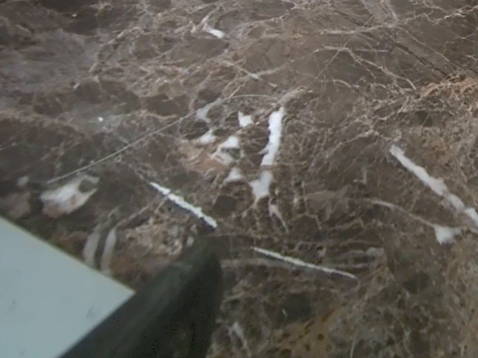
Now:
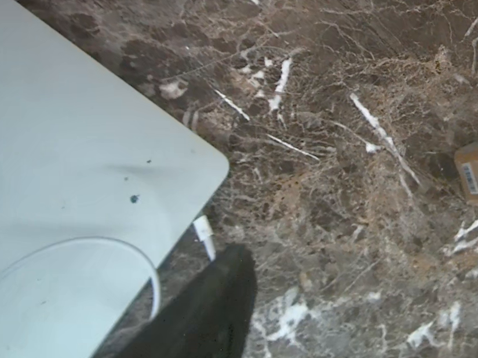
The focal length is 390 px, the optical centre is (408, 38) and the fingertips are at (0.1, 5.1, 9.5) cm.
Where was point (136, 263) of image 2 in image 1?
out of view
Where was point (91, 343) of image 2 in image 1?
out of view
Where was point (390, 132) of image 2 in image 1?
[470, 200]
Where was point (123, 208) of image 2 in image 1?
out of view
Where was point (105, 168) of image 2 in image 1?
out of view
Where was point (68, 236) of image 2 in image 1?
out of view
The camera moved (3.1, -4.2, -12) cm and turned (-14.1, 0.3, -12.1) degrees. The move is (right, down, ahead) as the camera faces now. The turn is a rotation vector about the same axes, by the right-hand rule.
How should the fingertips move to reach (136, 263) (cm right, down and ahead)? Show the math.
Match in image 1: out of view, so can't triangulate
Depth: about 22.1 cm
Right of the camera: about -15.5 cm
Down from the camera: about 11.9 cm
From the fingertips = (right, down, depth) - fingertips = (-15.5, 11.9, 22.1) - (0.1, 5.1, 9.5) = (-15.6, 6.8, 12.6) cm
Between the fingers? no
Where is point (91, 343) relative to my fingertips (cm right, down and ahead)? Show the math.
Match in image 1: out of view, so can't triangulate
Depth: about 20.5 cm
Right of the camera: about -16.8 cm
Down from the camera: about 15.0 cm
From the fingertips = (right, down, depth) - fingertips = (-16.8, 15.0, 20.5) - (0.1, 5.1, 9.5) = (-16.9, 9.9, 11.0) cm
Between the fingers? no
